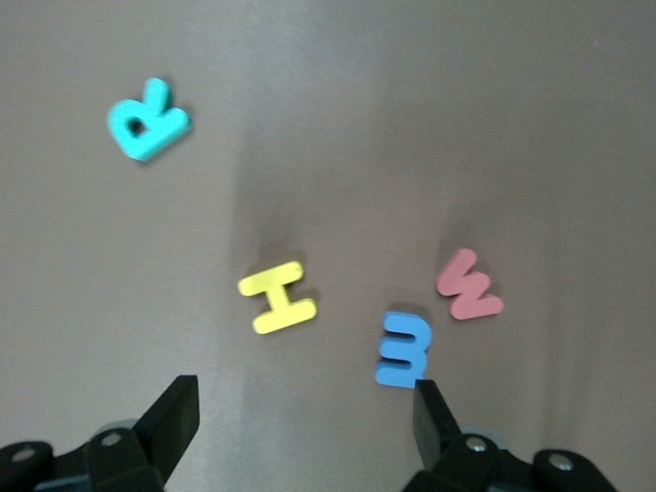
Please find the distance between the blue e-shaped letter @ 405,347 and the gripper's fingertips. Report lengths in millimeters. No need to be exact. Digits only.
60
